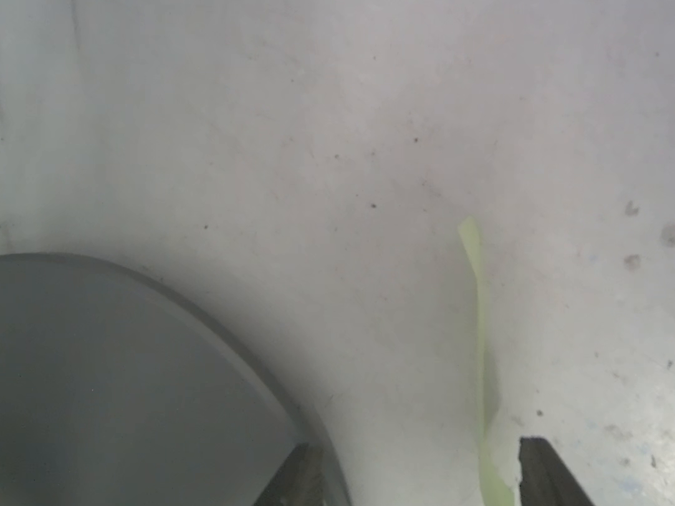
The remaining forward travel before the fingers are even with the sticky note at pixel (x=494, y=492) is 0.009 metres.
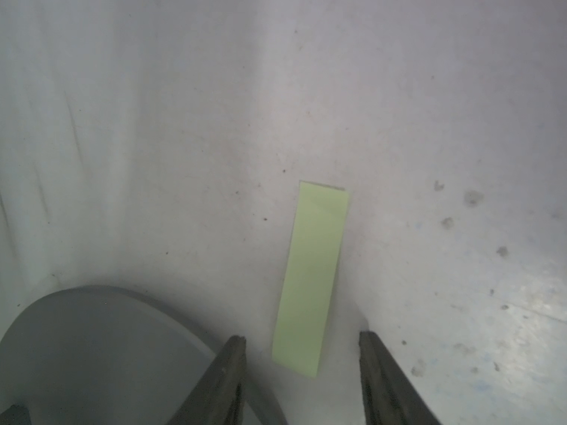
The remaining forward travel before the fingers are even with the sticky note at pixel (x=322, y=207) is 0.022 metres.
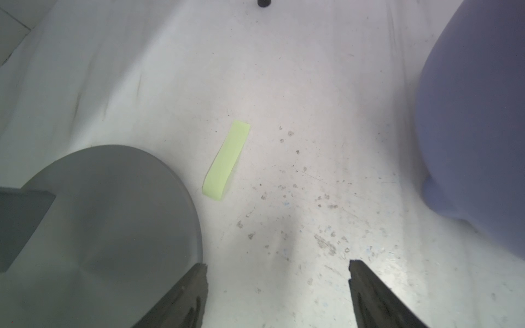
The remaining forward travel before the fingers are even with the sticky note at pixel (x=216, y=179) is 0.081 metres.
